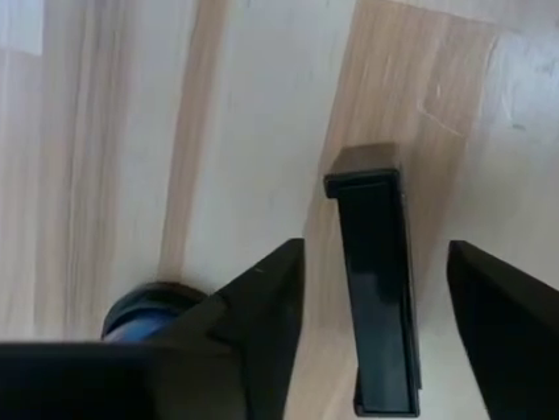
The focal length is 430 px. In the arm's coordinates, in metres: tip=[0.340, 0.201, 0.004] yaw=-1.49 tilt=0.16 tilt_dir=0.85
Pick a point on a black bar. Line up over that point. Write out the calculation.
Black bar: pixel (373, 291)
Where the gripper would land: (377, 257)
Gap right in the image ≈ -0.001 m
Gap up in the image ≈ 0.002 m
Image right, in the arm's axes = (cos(yaw), sin(yaw)) = (cos(-1.49), sin(-1.49)) = (0.081, -0.997)
Image up, in the arm's axes = (-sin(yaw), cos(yaw)) = (0.997, 0.081)
Move = gap right × image right + gap up × image up = -0.001 × (0.081, -0.997) + 0.002 × (0.997, 0.081) = (0.002, 0.001) m
Goal = tip + move = (0.340, 0.201) + (0.002, 0.001) = (0.342, 0.202) m
Distance to move = √(0.002² + 0.001²) = 0.002 m
Lined up to begin with (within 0.02 m)? 0.002 < 0.02, so yes
